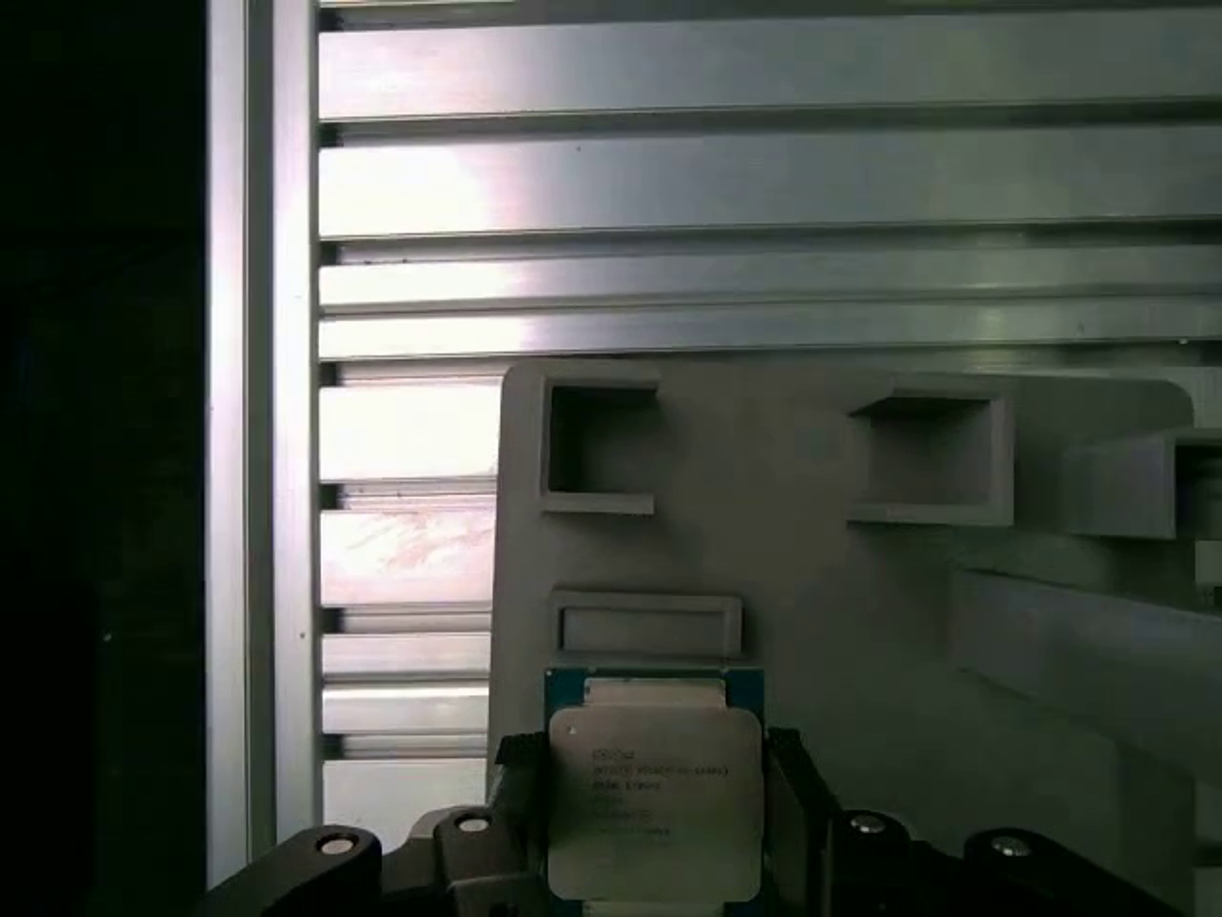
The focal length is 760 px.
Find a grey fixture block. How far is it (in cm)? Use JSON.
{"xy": [1152, 486], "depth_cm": 19.9}
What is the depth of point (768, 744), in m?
0.150
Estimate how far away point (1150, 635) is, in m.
0.147
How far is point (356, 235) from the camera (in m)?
0.248
